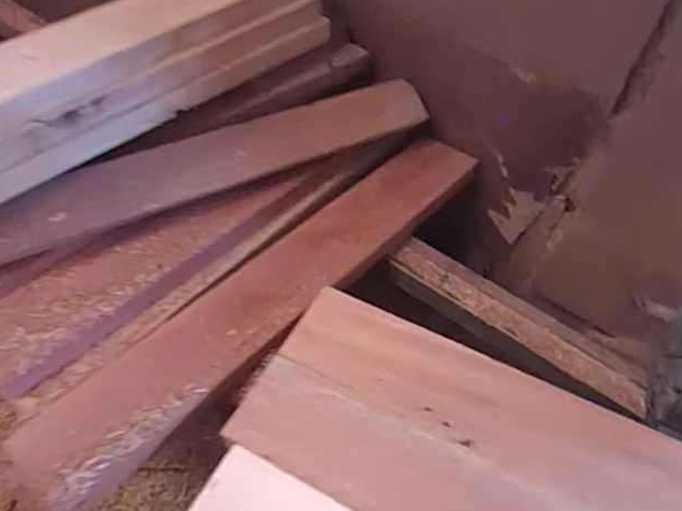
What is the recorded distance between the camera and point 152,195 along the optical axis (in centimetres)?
77.7

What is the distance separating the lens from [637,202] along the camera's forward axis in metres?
0.95

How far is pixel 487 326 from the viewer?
865 mm

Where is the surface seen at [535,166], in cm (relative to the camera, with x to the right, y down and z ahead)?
(31.2, -14.3, 101.0)

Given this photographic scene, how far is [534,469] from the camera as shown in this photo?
1.990ft

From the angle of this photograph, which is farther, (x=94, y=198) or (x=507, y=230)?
(x=507, y=230)

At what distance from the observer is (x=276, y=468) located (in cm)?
61.5

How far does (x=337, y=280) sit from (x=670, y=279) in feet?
1.71

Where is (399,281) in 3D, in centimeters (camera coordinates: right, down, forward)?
(8.4, 3.8, 89.9)

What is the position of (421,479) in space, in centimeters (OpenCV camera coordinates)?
(7.8, 21.8, 60.2)

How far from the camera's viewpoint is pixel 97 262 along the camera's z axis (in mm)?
752

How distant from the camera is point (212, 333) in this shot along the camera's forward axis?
0.74 metres

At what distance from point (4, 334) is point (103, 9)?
41.9 cm

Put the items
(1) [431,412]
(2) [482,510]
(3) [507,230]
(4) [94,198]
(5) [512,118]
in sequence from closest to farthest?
(2) [482,510], (1) [431,412], (4) [94,198], (5) [512,118], (3) [507,230]

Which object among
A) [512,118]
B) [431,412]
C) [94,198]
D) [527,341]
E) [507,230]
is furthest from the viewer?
[507,230]

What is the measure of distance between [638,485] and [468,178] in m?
0.54

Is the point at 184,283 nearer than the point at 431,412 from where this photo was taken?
No

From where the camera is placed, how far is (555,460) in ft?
2.01

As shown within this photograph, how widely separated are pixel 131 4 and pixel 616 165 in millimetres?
723

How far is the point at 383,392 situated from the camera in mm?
667

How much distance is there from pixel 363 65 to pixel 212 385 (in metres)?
0.60

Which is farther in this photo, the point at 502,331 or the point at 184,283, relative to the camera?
the point at 502,331

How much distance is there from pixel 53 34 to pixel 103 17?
64 millimetres
